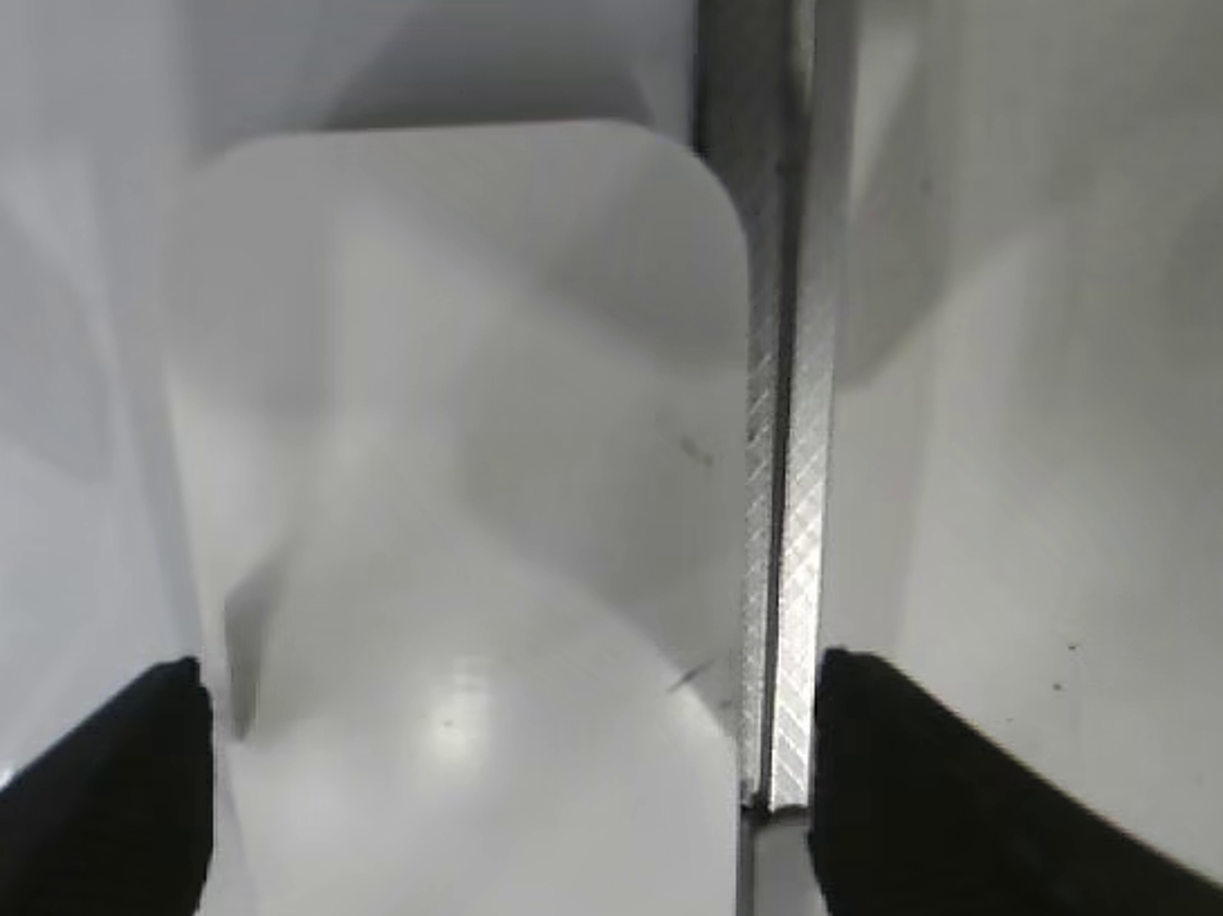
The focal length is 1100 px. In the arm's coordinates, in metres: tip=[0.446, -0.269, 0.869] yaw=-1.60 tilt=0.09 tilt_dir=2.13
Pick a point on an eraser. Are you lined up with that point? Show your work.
Eraser: pixel (467, 607)
Spot straight below the gripper: (507, 708)
Gap right in the image ≈ -0.004 m
Gap up in the image ≈ 0.013 m
Image right, in the arm's axes = (cos(yaw), sin(yaw)) = (cos(-1.60), sin(-1.60)) = (-0.029, -1.000)
Image up, in the arm's axes = (-sin(yaw), cos(yaw)) = (1.000, -0.029)
Move = gap right × image right + gap up × image up = -0.004 × (-0.029, -1.000) + 0.013 × (1.000, -0.029) = (0.013, 0.004) m
Target = tip + move = (0.446, -0.269) + (0.013, 0.004) = (0.459, -0.265) m
Distance to move = √(0.013² + 0.004²) = 0.014 m
Lined up (within 0.02 m)? 0.014 < 0.02, so yes
